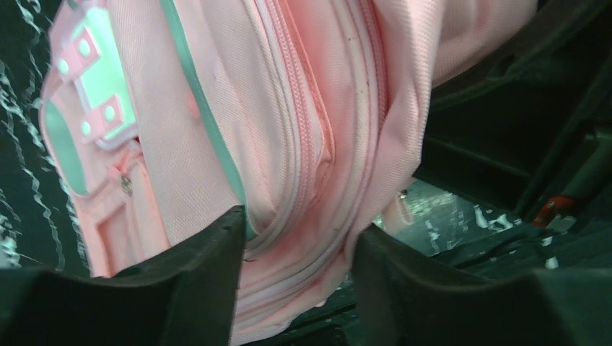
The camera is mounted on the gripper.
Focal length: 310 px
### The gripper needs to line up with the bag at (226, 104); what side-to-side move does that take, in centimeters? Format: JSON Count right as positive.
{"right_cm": -3.1}

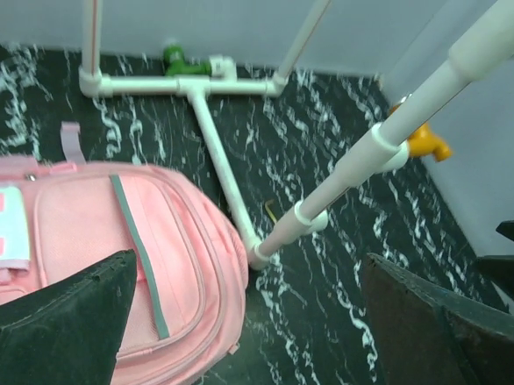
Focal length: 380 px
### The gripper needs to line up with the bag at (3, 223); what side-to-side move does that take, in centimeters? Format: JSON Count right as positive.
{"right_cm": -25.8}

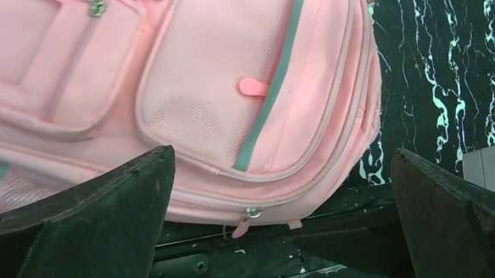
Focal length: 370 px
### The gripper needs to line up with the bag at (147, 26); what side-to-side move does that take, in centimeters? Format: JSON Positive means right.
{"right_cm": -10.4}

